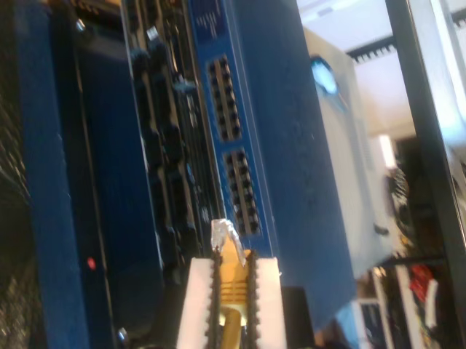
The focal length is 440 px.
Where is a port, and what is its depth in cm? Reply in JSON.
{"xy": [242, 190], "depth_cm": 43.9}
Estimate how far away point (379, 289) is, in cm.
264.6
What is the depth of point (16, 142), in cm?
47.2
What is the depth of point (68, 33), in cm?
58.3
